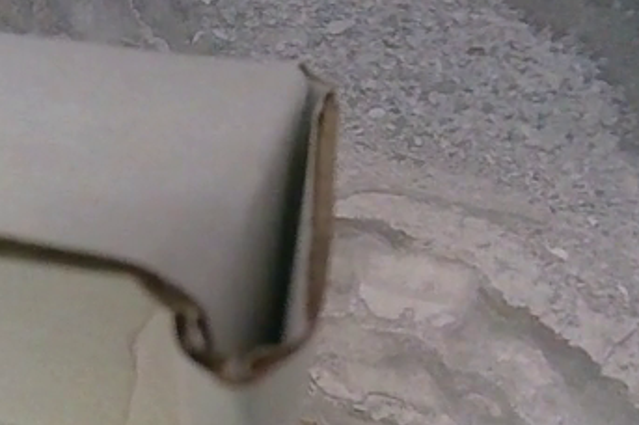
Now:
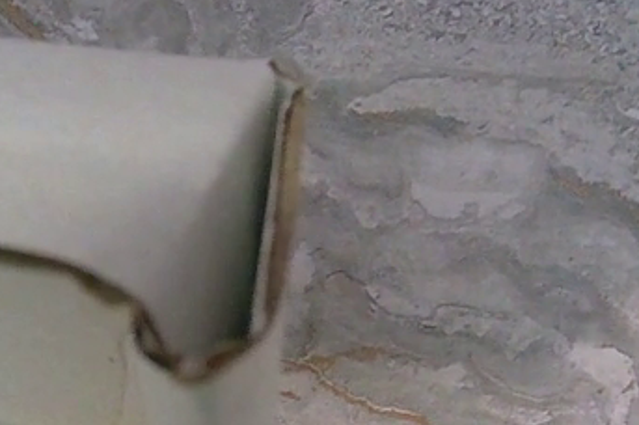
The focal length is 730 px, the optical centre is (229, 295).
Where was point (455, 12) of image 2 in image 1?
[417, 140]
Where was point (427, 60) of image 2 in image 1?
[388, 178]
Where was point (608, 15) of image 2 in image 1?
[547, 164]
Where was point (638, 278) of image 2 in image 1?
[543, 395]
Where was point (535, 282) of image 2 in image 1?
[455, 385]
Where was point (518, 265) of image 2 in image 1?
[443, 368]
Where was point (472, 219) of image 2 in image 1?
[408, 322]
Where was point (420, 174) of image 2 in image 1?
[368, 276]
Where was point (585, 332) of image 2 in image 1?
out of view
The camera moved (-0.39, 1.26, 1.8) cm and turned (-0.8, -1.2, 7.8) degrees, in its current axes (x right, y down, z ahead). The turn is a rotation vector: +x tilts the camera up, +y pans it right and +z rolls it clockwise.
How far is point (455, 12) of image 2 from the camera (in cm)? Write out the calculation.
In image 1: (417, 140)
Lens distortion: small
Without the rotation = (417, 140) rotated by (0.8, 1.2, -7.8) degrees = (410, 103)
Shift in y = 103 − 12 = 91 px
Pixels from centre = 103 − 295 = -192 px
Depth = (focal length × move down − pixels from centre × move ahead) ÷ shift = (730 × 1.26 − (-192) × 1.8) ÷ 91 = (919.8 − (-345.6)) ÷ 91 = 1265.4 ÷ 91 = 13.9 cm
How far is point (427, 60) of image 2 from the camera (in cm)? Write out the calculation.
In image 1: (388, 178)
Lens distortion: small
Without the rotation = (388, 178) rotated by (0.8, 1.2, -7.8) degrees = (386, 145)
Shift in y = 145 − 60 = 85 px
Pixels from centre = 145 − 295 = -150 px
Depth = (focal length × move down − pixels from centre × move ahead) ÷ shift = (730 × 1.26 − (-150) × 1.8) ÷ 85 = (919.8 − (-270)) ÷ 85 = 1189.8 ÷ 85 = 14.0 cm
